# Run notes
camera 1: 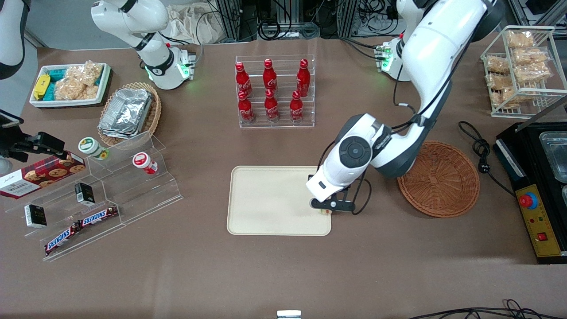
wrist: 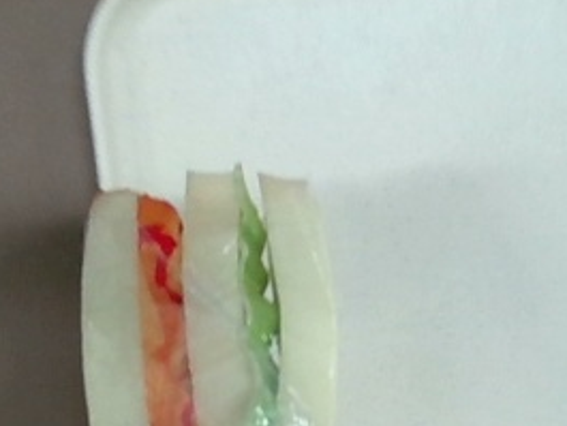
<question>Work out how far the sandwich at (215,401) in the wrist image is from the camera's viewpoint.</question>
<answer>~13 cm</answer>
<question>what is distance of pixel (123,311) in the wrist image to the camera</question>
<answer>~14 cm</answer>
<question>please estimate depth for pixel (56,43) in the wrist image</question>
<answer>~27 cm</answer>
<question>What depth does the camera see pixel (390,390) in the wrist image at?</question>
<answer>~28 cm</answer>
